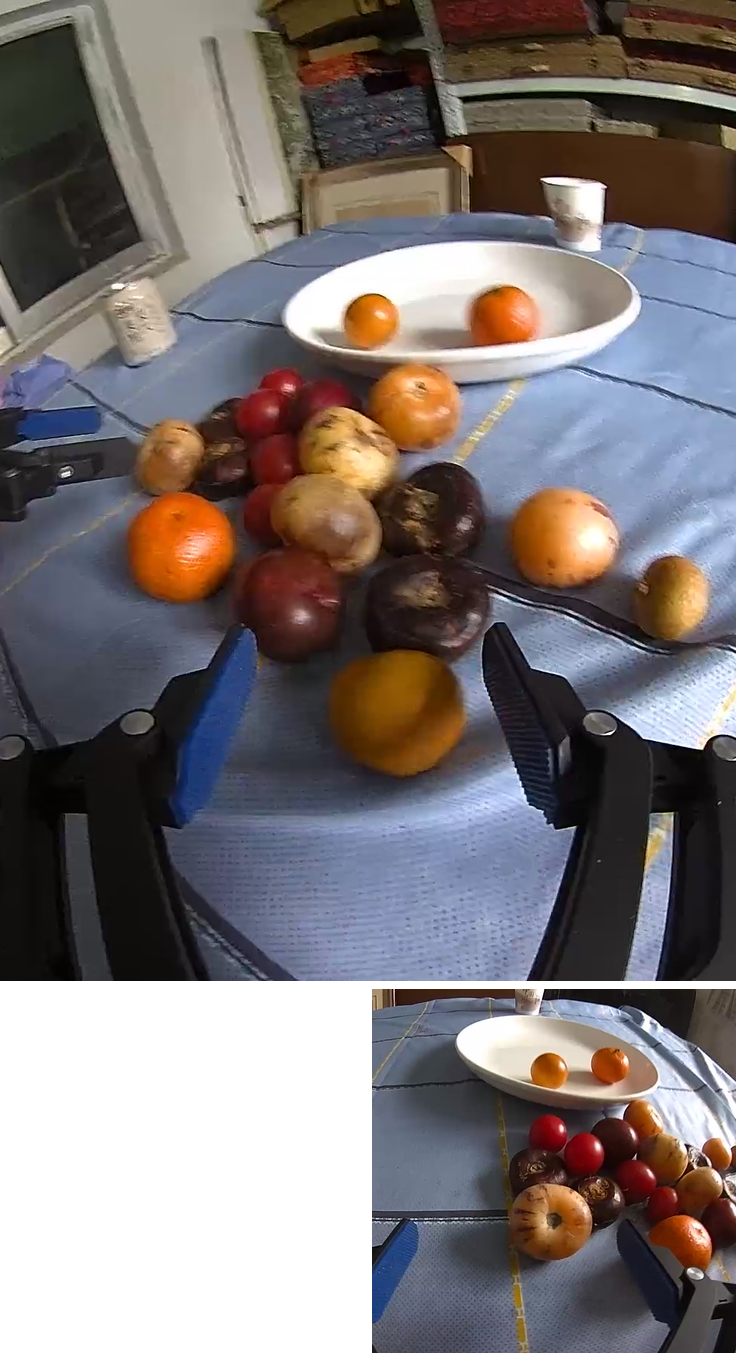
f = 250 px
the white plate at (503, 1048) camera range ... 12.3 in
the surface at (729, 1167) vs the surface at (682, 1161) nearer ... The surface at (682, 1161)
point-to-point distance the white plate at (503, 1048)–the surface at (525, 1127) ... 6.5 in
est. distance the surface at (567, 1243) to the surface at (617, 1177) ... 2.8 in
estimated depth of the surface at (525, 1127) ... 8.7 in
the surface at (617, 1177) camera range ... 7.1 in
